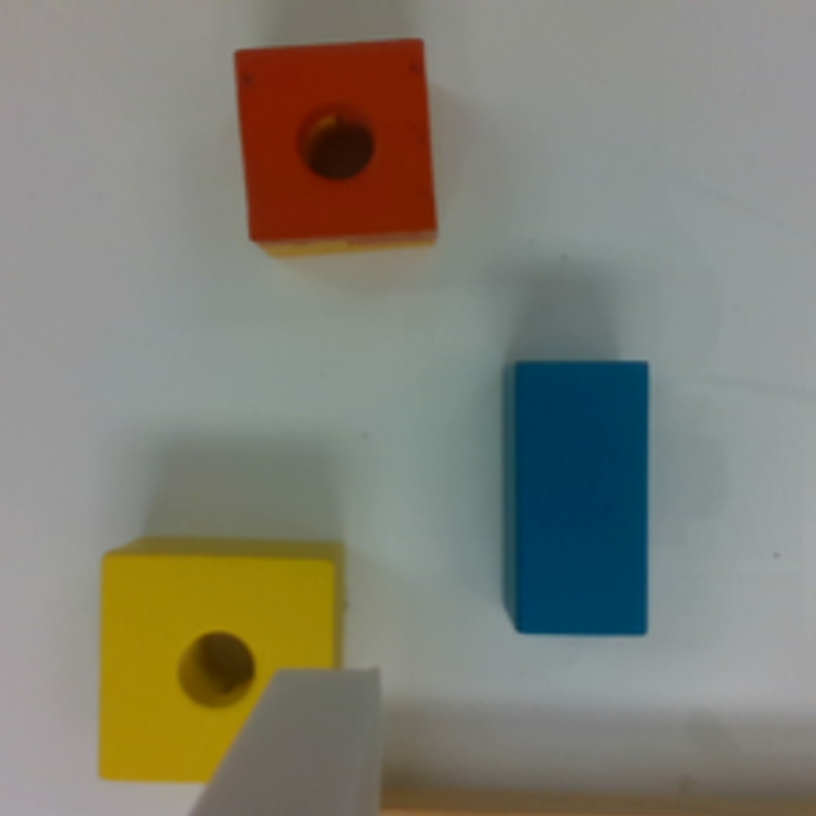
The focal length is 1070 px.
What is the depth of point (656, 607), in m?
0.261
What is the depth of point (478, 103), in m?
0.255
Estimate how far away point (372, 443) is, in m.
0.259
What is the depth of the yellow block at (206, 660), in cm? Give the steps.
Real span ≈ 5.0 cm
Endpoints: (103, 660), (337, 660)
Span in the image = 337 - 103 = 234 px
Depth = focal length × real span / span in the image = 1070 × 5.0 / 234 = 22.9 cm
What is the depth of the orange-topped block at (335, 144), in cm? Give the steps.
Real span ≈ 4.1 cm
Endpoints: (329, 48), (343, 247)
Span in the image = √((343 - 329)² + (247 - 48)²) = 199 px
Depth = focal length × real span / span in the image = 1070 × 4.1 / 199 = 22.0 cm
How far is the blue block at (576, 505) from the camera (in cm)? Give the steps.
Real span ≈ 5.8 cm
Endpoints: (576, 362), (576, 632)
Span in the image = 632 - 362 = 270 px
Depth = focal length × real span / span in the image = 1070 × 5.8 / 270 = 23.0 cm
